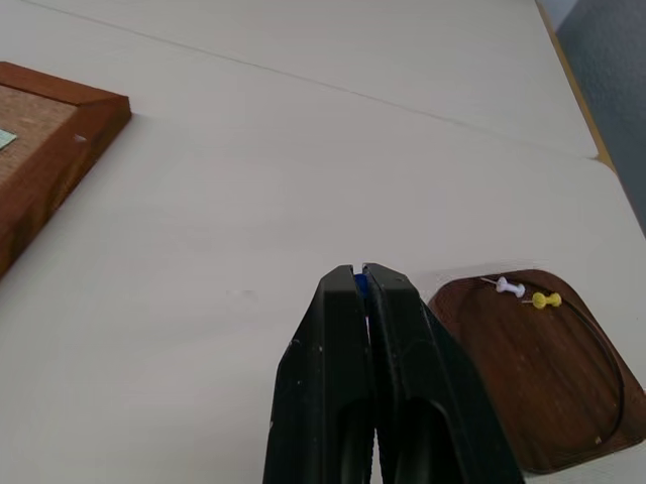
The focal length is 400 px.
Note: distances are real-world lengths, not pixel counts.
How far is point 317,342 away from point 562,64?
48.9 centimetres

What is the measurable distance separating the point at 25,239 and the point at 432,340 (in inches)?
7.14

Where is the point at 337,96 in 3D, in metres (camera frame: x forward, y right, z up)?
(0.292, 0.015, 0.109)

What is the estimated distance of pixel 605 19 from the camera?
482 mm

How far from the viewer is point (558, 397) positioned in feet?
0.568

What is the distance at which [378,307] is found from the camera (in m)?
0.076

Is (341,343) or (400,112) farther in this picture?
(400,112)

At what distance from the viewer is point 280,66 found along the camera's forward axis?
11.75 inches

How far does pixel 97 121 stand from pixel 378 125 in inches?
7.00

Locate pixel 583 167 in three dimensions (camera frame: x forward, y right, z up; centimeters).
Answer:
(31.1, 21.2, 6.1)

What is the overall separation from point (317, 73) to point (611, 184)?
24.6cm

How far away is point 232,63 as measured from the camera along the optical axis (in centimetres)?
28.6

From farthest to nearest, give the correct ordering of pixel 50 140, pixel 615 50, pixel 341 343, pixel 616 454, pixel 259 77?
pixel 615 50 > pixel 259 77 > pixel 50 140 > pixel 616 454 > pixel 341 343

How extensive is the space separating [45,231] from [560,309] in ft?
0.830

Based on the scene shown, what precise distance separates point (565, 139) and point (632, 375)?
217mm

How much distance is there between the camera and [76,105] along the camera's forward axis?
21.9 centimetres

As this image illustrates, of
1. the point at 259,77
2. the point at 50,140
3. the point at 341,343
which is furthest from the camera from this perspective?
the point at 259,77

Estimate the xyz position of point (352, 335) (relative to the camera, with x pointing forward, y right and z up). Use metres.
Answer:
(0.068, 0.006, -0.016)

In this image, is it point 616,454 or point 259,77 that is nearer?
point 616,454

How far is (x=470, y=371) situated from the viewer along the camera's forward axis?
0.210 ft

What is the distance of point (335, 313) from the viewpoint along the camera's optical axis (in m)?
0.073

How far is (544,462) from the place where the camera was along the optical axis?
0.156m

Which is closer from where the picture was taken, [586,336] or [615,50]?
[586,336]
